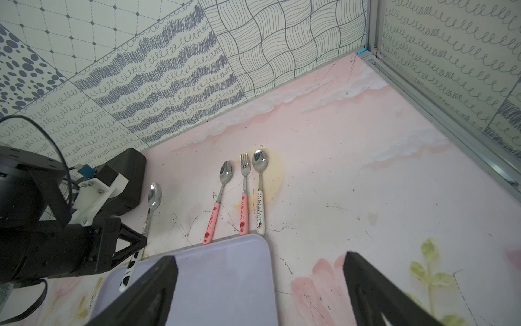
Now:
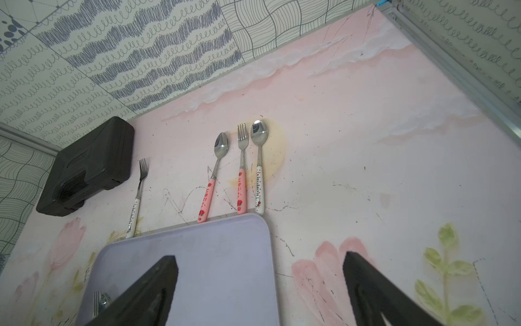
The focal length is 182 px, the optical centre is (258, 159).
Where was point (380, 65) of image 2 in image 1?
[363, 102]
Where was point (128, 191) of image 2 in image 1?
[138, 217]
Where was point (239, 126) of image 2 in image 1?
[242, 155]
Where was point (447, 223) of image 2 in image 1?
[428, 238]
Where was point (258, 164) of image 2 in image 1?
[259, 188]
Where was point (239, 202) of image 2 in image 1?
[242, 224]
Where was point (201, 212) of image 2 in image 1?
[206, 234]
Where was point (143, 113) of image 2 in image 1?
[154, 145]
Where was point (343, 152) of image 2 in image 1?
[335, 176]
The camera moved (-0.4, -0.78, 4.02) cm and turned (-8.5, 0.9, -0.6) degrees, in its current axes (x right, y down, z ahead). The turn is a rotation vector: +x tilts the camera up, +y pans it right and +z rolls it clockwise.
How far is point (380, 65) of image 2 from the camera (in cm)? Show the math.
Same point in image 1: (363, 102)
Lens distortion: small, but non-square pixels can throw off triangulation
Estimated depth ≈ 34.5 cm
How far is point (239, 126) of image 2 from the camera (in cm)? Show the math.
Same point in image 1: (242, 155)
Lens distortion: small
Without the rotation = (242, 155) rotated by (8.5, -0.9, 0.6) degrees = (239, 127)
Disparity in y = 127 - 126 = 1 px, too small to triangulate
Estimated depth ≈ 40.6 cm
